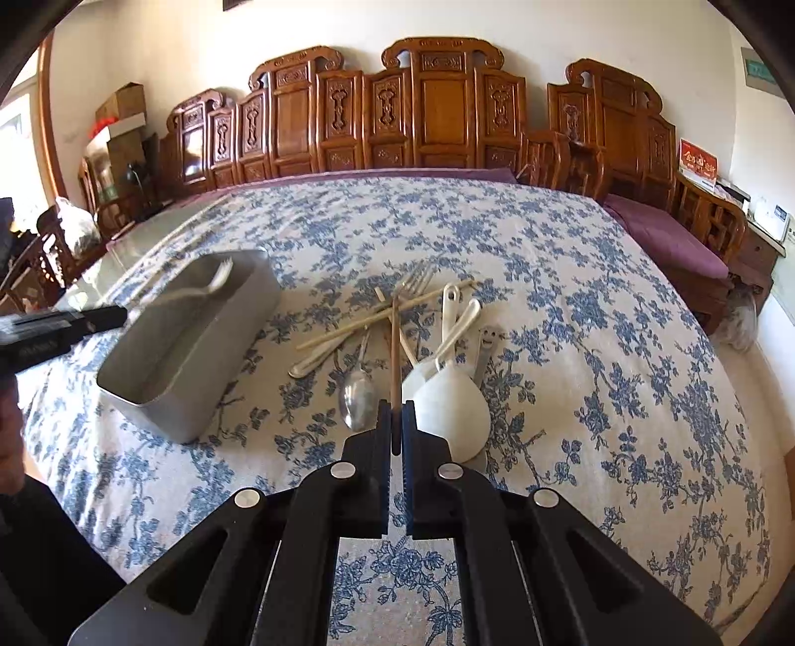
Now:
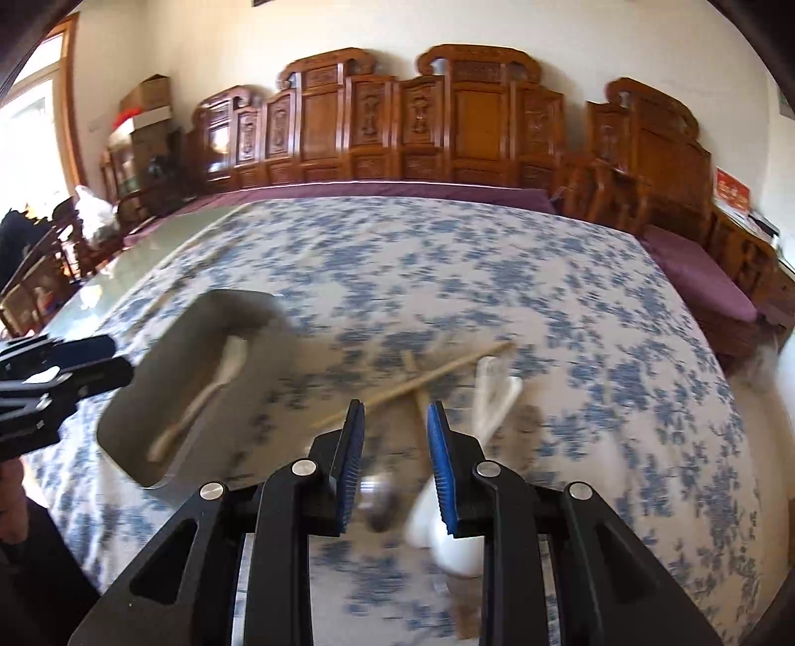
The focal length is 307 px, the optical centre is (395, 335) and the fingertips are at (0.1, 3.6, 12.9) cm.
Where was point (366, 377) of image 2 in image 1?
[343, 311]
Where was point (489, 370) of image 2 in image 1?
[451, 296]
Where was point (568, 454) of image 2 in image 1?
[532, 360]
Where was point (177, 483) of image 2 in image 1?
[172, 399]
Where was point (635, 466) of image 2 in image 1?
[600, 371]
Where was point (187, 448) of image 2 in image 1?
[183, 366]
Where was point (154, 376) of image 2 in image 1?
[150, 331]
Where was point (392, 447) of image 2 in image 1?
[367, 360]
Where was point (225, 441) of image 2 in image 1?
[218, 367]
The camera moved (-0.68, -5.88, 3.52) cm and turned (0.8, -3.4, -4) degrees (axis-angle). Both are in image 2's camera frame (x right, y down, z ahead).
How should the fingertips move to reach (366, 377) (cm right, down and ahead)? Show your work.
Match in image 1: (343, 311)
Lens distortion: small
With the camera's turn undone = (343, 311) rotated by (-0.8, 3.4, 4) degrees = (363, 313)
Parallax in y = 313 − 377 = -64 px
Pixels from centre = 313 − 335 = -22 px
Depth = (focal length × move down − pixels from centre × move ahead) ÷ parallax = (307 × (-5.88) − (-22) × 3.52) ÷ (-64) = (-1805.16 − (-77.44)) ÷ (-64) = -1727.72 ÷ (-64) = 27.0 cm
Right of the camera = (x − centre x) × depth ÷ focal length = (366 − 395) × 27.0 ÷ 307 = -2.6 cm
Down from the camera = (y − centre y) × depth ÷ focal length = (377 − 335) × 27.0 ÷ 307 = 3.7 cm
From the fingertips = (right, down, depth) − fingertips = (-2.6, 3.7, 27.0) − (0.1, 3.6, 12.9) = (-2.7, 0.1, 14.1) cm
If I closed now, would that point be between the fingertips? no
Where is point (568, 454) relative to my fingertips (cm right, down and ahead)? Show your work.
Match in image 1: (532, 360)
Lens distortion: too large to triangulate
Depth ≈ 19.5 cm
Right of the camera ≈ 13.2 cm
Down from the camera ≈ 9.2 cm
From the fingertips = (right, down, depth) − fingertips = (13.2, 9.2, 19.5) − (0.1, 3.6, 12.9) = (13.1, 5.6, 6.6) cm
If I closed now, would that point be between the fingertips? no
